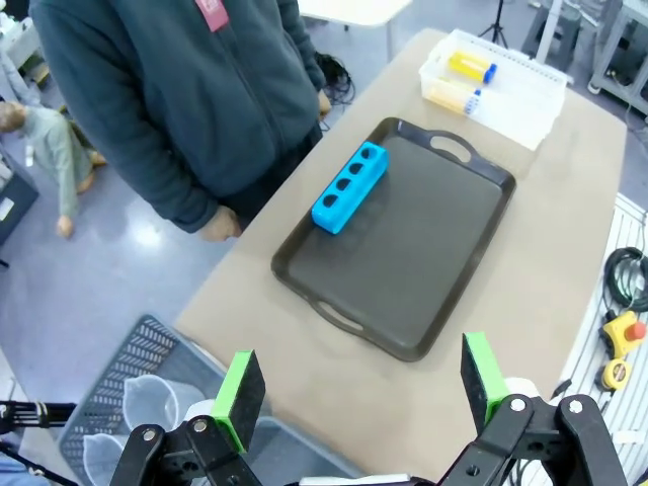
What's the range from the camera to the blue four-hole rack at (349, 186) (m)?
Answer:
The depth is 0.599 m.
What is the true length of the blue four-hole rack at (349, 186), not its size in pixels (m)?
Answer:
About 0.180 m.
